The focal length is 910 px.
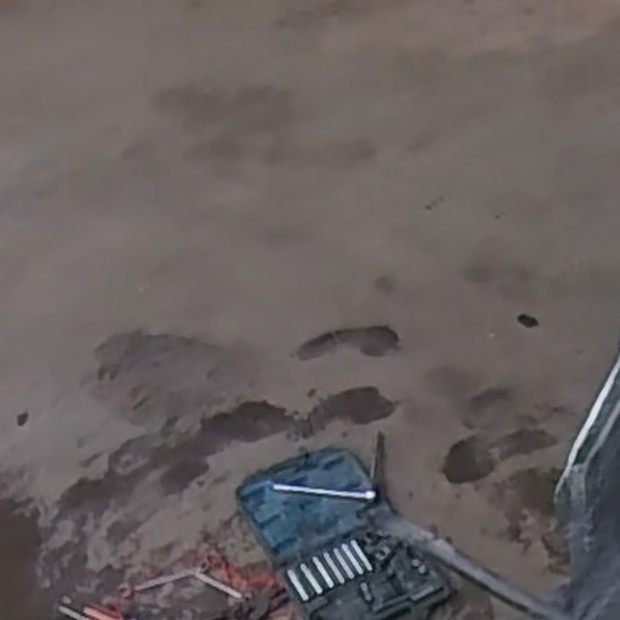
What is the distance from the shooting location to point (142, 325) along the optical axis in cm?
188.9

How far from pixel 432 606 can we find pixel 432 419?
1.323 ft

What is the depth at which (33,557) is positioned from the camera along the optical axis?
1520 mm

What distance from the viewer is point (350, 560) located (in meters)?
1.502

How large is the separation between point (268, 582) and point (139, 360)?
580 mm

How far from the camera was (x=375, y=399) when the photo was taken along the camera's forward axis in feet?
5.846

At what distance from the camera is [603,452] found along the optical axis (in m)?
0.873

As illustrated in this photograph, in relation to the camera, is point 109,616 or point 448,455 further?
point 448,455

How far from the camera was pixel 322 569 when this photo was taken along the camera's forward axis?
4.906 ft

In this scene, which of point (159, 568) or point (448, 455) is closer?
point (159, 568)

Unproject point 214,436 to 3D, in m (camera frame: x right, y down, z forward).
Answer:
(-0.176, 0.236, 1.704)

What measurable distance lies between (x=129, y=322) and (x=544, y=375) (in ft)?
2.812

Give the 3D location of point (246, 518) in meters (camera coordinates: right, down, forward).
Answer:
(-0.108, 0.356, 1.560)

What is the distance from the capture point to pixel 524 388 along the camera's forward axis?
181.2 cm

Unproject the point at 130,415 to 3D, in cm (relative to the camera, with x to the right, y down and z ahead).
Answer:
(-33.5, 19.9, 172.7)

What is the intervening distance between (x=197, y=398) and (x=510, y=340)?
0.653 m

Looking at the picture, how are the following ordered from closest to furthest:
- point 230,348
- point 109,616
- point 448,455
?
point 109,616 → point 448,455 → point 230,348

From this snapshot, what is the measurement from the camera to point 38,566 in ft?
4.974

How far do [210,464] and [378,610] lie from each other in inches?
16.48

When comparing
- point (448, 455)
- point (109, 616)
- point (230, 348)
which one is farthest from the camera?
point (230, 348)

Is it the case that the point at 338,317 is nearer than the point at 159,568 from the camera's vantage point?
No

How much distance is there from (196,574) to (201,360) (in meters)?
0.487

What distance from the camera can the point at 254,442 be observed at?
67.22 inches
